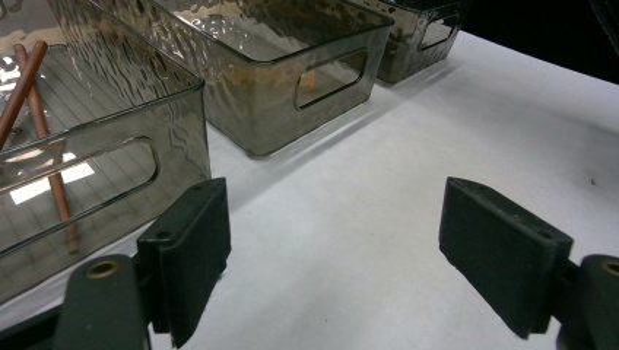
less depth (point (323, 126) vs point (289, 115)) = point (289, 115)
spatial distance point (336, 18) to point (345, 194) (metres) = 0.183
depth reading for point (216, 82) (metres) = 0.217
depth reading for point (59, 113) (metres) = 0.242
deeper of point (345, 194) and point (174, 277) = point (345, 194)
